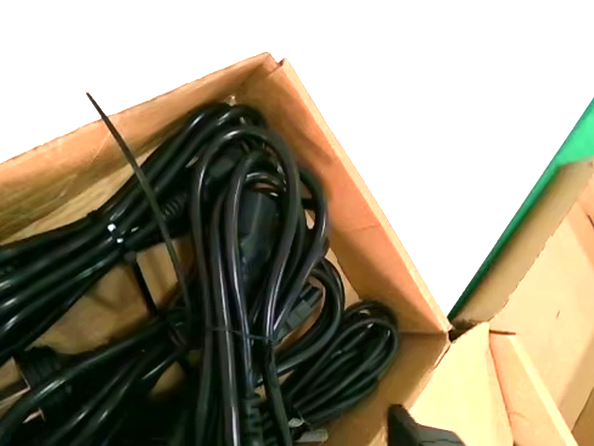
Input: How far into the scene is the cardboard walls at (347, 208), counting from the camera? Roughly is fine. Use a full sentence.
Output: The distance between the lens and the cardboard walls at (347, 208) is 27 centimeters.
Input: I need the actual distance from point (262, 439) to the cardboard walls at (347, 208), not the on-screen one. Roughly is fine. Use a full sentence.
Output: Between point (262, 439) and the cardboard walls at (347, 208), the distance is 13 centimeters.
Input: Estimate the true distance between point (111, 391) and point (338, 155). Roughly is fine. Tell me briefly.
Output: distance from point (111, 391) to point (338, 155) is roughly 15 centimeters
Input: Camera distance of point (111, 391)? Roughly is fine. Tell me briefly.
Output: The camera's distance to point (111, 391) comes out to 19 centimeters.
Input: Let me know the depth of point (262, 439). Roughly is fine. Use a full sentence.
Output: The estimated depth of point (262, 439) from the camera is 18 centimeters.
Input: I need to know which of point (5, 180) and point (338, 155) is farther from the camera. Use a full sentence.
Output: Measured from the camera, the farther of point (5, 180) and point (338, 155) is point (338, 155).
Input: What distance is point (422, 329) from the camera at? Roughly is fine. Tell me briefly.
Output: Point (422, 329) lies at roughly 28 centimeters from the camera.
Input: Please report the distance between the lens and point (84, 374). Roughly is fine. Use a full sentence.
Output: Relative to the camera, point (84, 374) sits at a depth of 18 centimeters.
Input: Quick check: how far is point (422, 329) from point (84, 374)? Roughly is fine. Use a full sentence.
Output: The direct distance between point (422, 329) and point (84, 374) works out to 19 centimeters.
